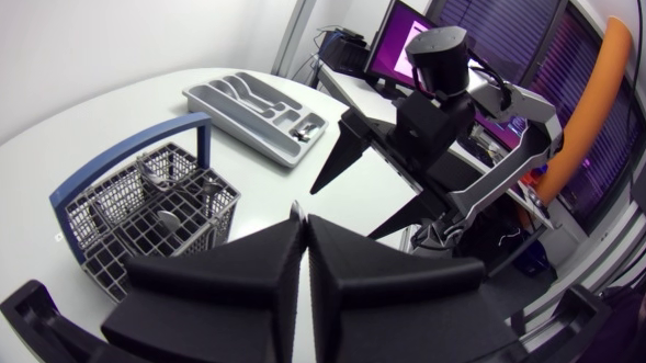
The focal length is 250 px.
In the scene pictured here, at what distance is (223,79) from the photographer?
2.225ft

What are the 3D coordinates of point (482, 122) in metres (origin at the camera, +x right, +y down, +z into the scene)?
(1.196, -0.405, 1.544)

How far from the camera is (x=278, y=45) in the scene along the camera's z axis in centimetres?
125.2

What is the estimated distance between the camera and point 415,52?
0.21m

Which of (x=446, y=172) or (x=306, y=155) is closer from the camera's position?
(x=306, y=155)

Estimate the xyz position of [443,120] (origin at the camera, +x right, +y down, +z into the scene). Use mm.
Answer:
(100, -48, 182)

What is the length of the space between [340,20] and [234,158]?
6.218 feet

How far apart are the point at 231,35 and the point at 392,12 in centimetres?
79.5

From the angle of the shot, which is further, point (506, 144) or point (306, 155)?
point (506, 144)

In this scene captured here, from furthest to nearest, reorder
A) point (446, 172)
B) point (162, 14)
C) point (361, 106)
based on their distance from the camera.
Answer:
point (446, 172), point (361, 106), point (162, 14)

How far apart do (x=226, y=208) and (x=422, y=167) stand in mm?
232

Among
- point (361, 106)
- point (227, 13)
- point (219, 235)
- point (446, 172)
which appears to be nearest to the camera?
point (219, 235)

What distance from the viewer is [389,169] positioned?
777 mm

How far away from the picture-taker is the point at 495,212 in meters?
1.36

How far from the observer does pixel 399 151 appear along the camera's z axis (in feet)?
0.78

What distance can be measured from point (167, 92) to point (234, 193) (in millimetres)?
522

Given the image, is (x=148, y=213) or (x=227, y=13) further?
(x=227, y=13)

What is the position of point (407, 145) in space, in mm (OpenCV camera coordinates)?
(83, -34, 232)

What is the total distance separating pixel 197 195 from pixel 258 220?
0.17 meters

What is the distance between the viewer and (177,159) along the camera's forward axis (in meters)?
0.32

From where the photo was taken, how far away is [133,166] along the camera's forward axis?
0.871 feet

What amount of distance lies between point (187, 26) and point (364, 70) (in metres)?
0.90

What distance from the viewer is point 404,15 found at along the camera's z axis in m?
1.04
